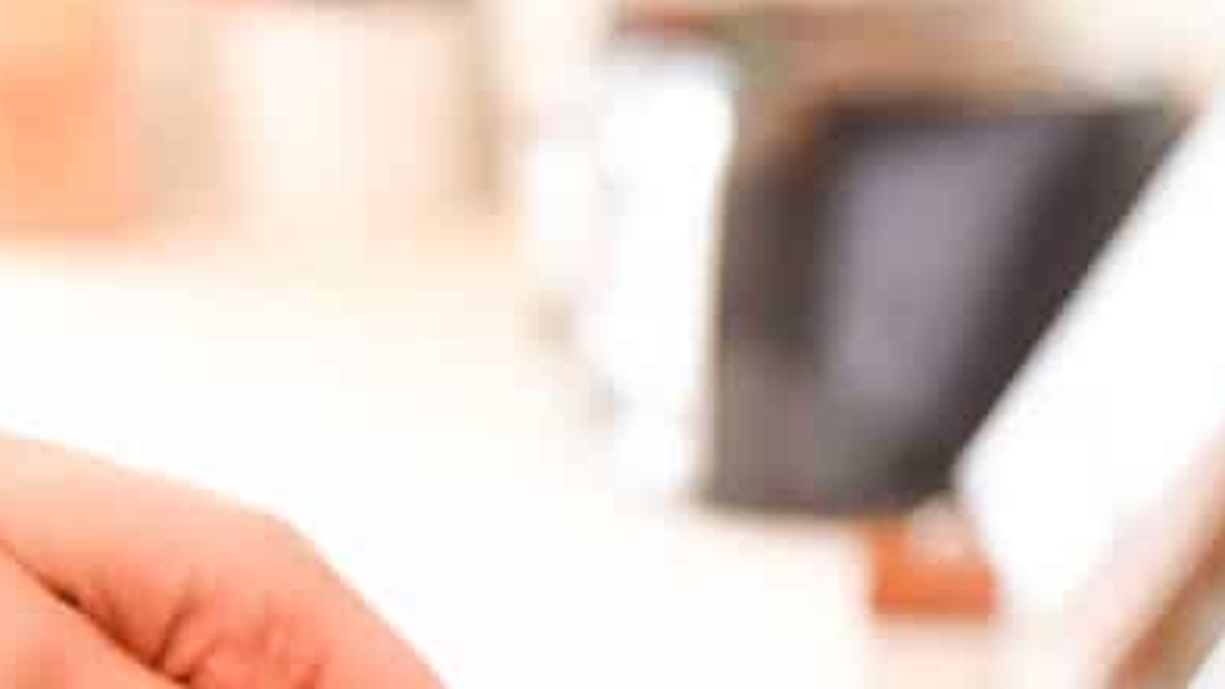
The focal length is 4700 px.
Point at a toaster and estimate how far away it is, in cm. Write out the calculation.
Position in the image: (830, 241)
Opposite edges: (596, 397), (1164, 95)
Apparent size = √((1164 − 596)² + (397 − 95)²) = 643 px
Actual size ≈ 18.8 cm
Distance from the camera = focal length × actual size ÷ apparent size = 4700 × 18.8 ÷ 643 = 137.4 cm
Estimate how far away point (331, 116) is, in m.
1.85
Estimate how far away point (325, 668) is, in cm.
86.3
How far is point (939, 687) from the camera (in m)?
1.21
